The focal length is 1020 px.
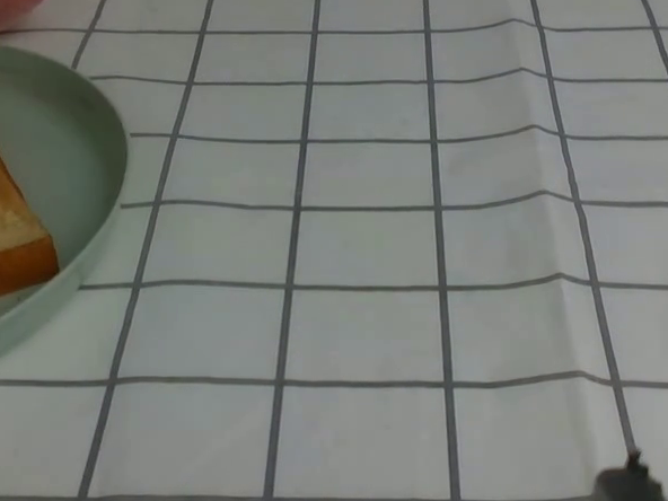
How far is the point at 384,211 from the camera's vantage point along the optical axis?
0.338 m

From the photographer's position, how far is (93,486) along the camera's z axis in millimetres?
258

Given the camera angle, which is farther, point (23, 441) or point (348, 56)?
point (348, 56)

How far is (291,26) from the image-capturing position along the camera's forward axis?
43.6cm

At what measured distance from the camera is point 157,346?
29.5 cm

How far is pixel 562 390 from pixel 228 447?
0.297 feet

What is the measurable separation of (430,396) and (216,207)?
109 mm

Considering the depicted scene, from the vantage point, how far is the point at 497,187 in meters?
0.344

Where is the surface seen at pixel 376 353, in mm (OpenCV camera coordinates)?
(12, 29, 288)

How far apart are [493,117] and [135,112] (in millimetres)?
134

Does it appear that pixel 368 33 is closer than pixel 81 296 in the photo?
No

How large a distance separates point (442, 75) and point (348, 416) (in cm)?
17.6

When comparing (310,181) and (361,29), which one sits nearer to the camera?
(310,181)

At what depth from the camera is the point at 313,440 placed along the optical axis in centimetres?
26.6

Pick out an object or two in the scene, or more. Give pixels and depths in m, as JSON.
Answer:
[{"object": "plate", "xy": [73, 130], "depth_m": 0.367}]

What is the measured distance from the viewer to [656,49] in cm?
40.7

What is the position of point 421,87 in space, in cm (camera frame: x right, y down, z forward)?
(3.4, -6.2, 39.5)

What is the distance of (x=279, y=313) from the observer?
303 millimetres
